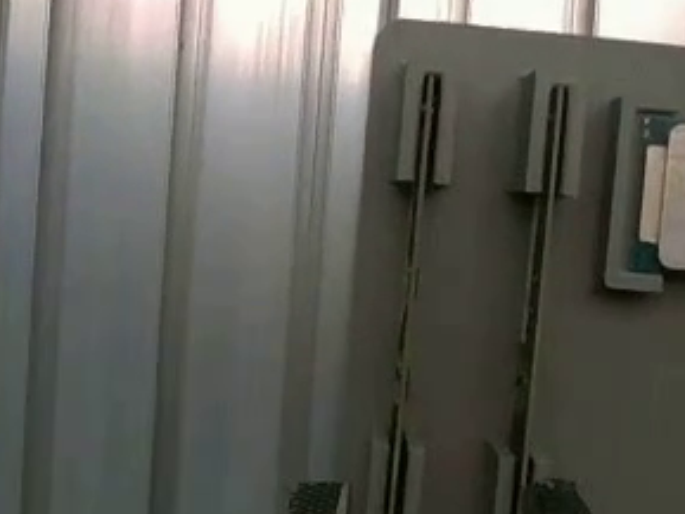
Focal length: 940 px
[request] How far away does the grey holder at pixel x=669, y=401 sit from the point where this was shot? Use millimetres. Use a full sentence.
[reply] The distance from the camera to the grey holder at pixel x=669, y=401 is 283 mm.
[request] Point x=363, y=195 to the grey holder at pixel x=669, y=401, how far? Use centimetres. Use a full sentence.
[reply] Measured point to point, point x=363, y=195 and the grey holder at pixel x=669, y=401 are 11.3 cm apart.
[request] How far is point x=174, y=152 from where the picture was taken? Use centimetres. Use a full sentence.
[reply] The estimated depth of point x=174, y=152 from the camera is 29.1 cm.
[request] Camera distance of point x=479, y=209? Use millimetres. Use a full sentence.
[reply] From where the picture was taken, point x=479, y=209 is about 281 mm away.
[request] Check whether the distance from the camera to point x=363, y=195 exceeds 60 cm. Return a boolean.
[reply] False
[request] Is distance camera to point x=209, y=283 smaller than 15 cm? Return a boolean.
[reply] False
